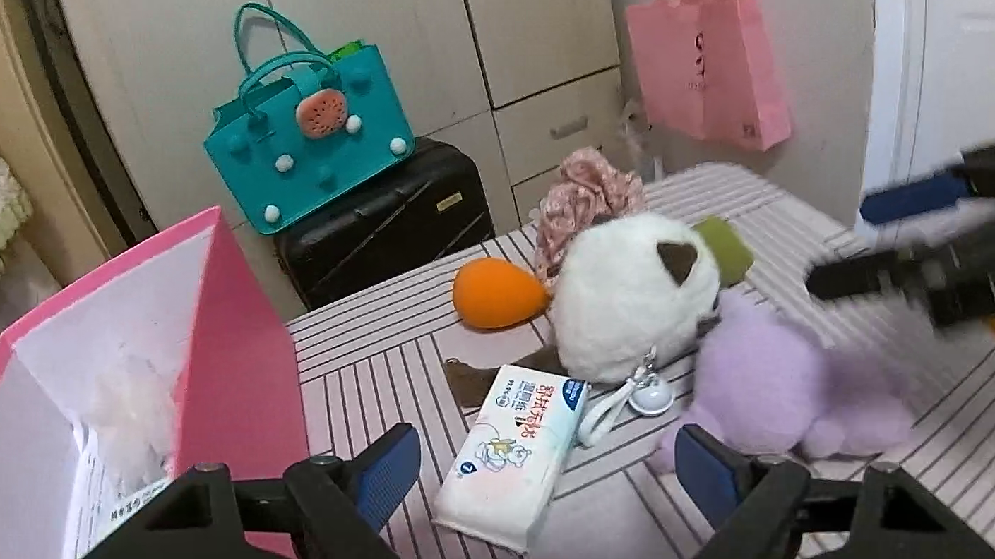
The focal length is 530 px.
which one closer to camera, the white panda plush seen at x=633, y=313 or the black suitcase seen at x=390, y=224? The white panda plush
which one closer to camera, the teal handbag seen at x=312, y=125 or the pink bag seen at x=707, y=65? The teal handbag
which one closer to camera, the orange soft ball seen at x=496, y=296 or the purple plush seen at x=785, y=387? The purple plush
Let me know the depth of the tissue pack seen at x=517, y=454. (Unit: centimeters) 20.9 centimeters
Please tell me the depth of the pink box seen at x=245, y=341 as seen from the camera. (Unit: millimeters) 224 millimeters
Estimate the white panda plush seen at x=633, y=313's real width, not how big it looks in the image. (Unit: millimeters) 81 millimeters
